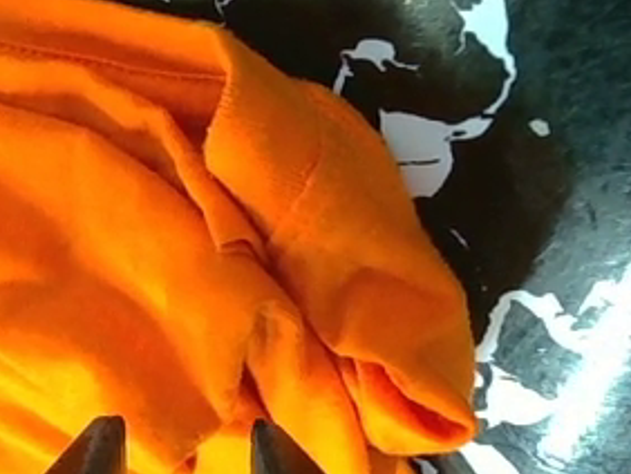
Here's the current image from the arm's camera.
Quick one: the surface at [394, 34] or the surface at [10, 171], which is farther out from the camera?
The surface at [10, 171].
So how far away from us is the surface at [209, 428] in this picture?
158 millimeters.
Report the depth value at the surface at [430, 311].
150 millimeters.
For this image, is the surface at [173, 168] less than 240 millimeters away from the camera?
Yes.
